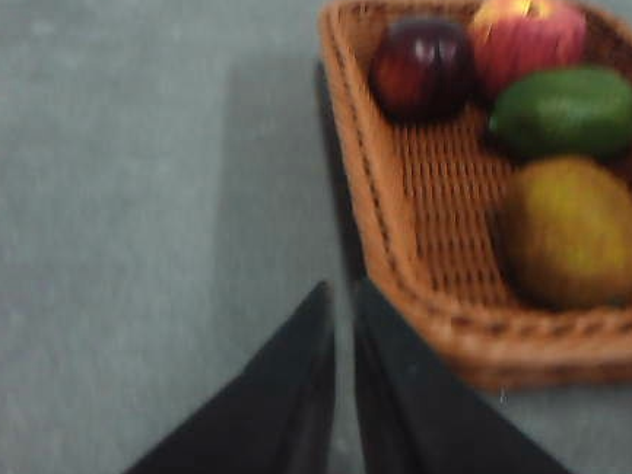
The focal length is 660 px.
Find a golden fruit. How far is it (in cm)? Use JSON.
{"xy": [577, 234], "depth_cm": 26.1}
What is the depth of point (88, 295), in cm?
28.6
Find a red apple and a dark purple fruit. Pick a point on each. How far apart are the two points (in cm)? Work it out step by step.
Red apple: at (527, 37), depth: about 37.8 cm
Dark purple fruit: at (422, 66), depth: about 37.3 cm
Gap in the image plane: about 6.3 cm
Depth gap = 37.8 - 37.3 = 0.5 cm
Total distance = sqrt(gap in the image plane^2 + depth gap^2) = sqrt(6.3^2 + 0.5^2) = 6.3 cm
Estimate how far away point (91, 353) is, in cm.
26.1
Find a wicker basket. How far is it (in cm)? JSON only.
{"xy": [372, 172], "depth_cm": 27.0}
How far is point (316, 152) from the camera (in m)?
0.388
